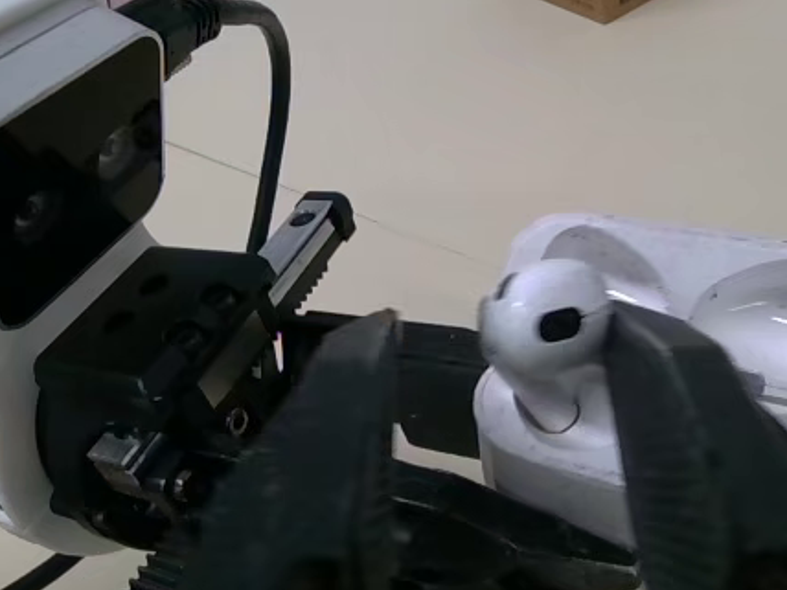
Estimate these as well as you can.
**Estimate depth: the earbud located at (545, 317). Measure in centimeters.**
9.3 cm.

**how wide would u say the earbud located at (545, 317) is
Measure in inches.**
Around 0.6 in across.

